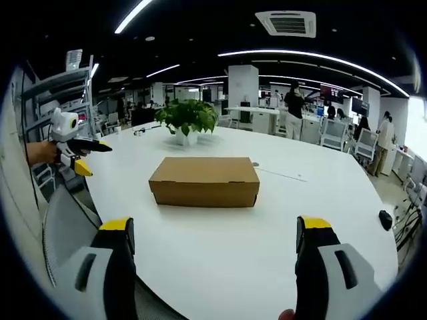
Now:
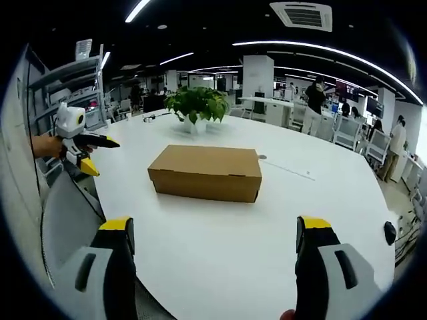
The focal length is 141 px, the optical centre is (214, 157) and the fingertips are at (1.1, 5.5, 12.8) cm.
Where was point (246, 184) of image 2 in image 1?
[245, 190]
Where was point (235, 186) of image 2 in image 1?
[235, 192]
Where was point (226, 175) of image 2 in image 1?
[226, 183]
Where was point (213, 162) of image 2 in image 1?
[211, 171]
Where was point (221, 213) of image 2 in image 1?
[222, 219]
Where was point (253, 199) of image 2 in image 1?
[252, 204]
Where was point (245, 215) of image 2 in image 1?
[244, 219]
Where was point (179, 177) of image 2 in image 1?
[180, 187]
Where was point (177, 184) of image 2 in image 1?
[177, 194]
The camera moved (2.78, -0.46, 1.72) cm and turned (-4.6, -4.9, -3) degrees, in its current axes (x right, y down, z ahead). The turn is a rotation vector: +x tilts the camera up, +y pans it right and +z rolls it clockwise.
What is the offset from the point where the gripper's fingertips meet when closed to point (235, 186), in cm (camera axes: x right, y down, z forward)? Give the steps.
In image 1: (235, 192)
Lens distortion: small
Without the rotation = (235, 192) rotated by (4.6, 4.9, 3) degrees = (245, 182)
Disparity in x = 245 - 235 = 10 px
Pixels from centre = 245 - 214 = 31 px
Depth = (focal length * move right - pixels from centre * move ahead) / disparity = (141 * 2.78 - 31 * 1.72) / 10 = (391.98 - 53.32) / 10 = 338.66 / 10 = 33.9 cm
Right of the camera ≈ 5.3 cm
Down from the camera ≈ 7.1 cm
From the fingertips = (right, down, depth) - fingertips = (5.3, 7.1, 33.9) - (1.1, 5.5, 12.8) = (4.2, 1.6, 21.1) cm
Between the fingers? no
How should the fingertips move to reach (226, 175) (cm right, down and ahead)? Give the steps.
In image 1: (226, 183)
Lens distortion: small
Without the rotation = (226, 183) rotated by (4.6, 4.9, 3) degrees = (237, 173)
Disparity in x = 237 - 226 = 11 px
Pixels from centre = 237 - 214 = 23 px
Depth = (focal length * move right - pixels from centre * move ahead) / disparity = (141 * 2.78 - 23 * 1.72) / 11 = (391.98 - 39.56) / 11 = 352.42 / 11 = 32.0 cm
Right of the camera = (x - centre x) * depth / focal length = (226 - 214) * 32.0 / 141 = 2.7 cm
Down from the camera = (y - centre y) * depth / focal length = (175 - 157) * 32.0 / 141 = 4.1 cm
From the fingertips = (right, down, depth) - fingertips = (2.7, 4.1, 32.0) - (1.1, 5.5, 12.8) = (1.6, -1.4, 19.2) cm
Between the fingers? no
